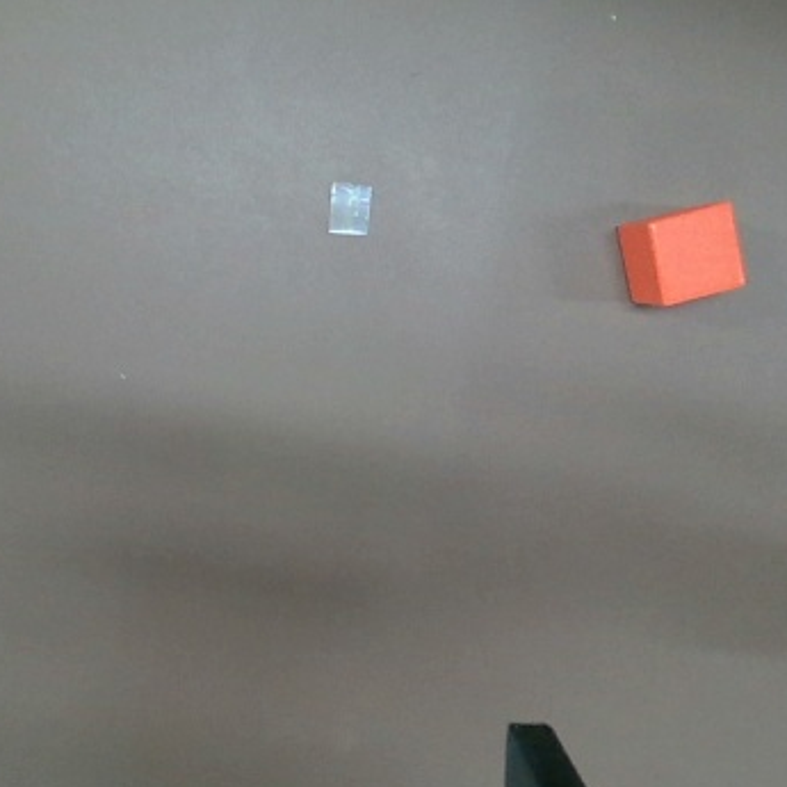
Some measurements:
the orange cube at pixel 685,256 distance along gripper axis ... 34.6 centimetres.
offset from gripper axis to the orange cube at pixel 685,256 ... 22.5 centimetres to the right, 11.9 centimetres up.
